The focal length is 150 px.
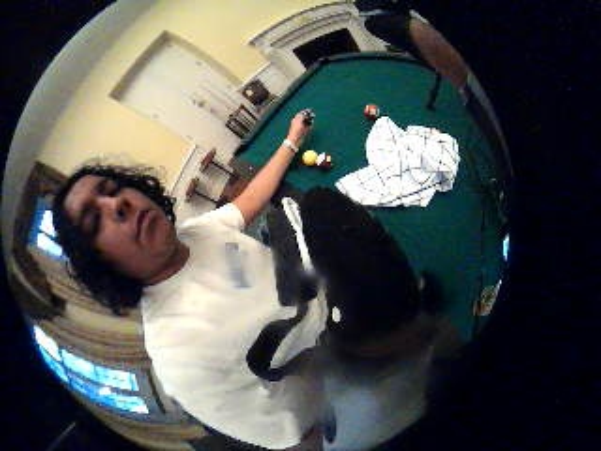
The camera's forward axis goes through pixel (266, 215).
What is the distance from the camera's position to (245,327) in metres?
0.240

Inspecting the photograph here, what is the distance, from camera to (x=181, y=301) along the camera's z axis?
0.230 metres

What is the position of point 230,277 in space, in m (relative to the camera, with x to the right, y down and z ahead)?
(-0.081, 0.139, 0.307)

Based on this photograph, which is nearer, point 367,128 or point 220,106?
point 367,128

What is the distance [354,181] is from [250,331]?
0.478 metres

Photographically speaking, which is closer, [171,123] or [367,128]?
[367,128]

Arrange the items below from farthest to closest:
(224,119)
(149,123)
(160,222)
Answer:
(224,119)
(149,123)
(160,222)

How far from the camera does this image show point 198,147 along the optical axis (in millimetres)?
2315

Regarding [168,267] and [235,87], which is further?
[235,87]

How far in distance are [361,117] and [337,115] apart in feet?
0.428

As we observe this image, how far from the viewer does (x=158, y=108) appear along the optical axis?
1678 millimetres

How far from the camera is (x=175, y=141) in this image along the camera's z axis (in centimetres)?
205.1

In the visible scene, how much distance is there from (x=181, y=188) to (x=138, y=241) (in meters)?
2.459

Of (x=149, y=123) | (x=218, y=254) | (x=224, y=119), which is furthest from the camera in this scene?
(x=224, y=119)

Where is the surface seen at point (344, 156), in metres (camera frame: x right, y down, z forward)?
(0.283, -0.214, 0.464)

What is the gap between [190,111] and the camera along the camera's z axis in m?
2.032

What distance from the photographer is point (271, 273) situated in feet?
1.176

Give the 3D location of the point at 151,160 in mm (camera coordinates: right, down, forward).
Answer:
(-1847, -887, 1848)

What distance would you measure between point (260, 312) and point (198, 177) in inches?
100.99

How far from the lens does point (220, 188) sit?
8.795 ft

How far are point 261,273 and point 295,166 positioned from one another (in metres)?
0.465

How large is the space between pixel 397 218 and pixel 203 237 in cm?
51.7

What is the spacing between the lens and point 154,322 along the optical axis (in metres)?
0.187
